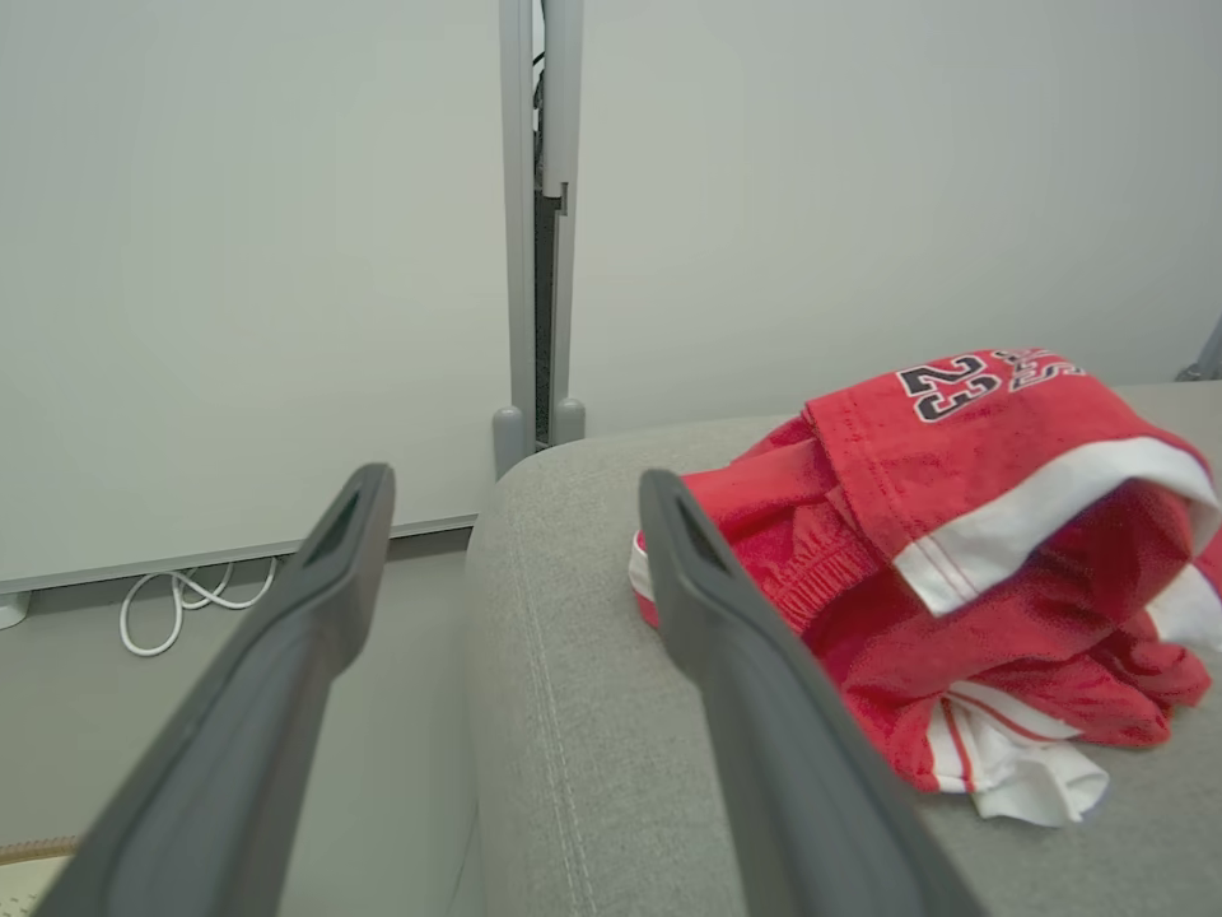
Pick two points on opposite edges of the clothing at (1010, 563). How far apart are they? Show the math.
Actual span ≈ 18.3 cm
Edges: (873, 378), (1146, 747)
Span in pixels = √((1146 − 873)² + (747 − 378)²) = 459 px
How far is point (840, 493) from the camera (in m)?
0.259
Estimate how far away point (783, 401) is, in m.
0.855
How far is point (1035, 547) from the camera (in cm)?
21.2
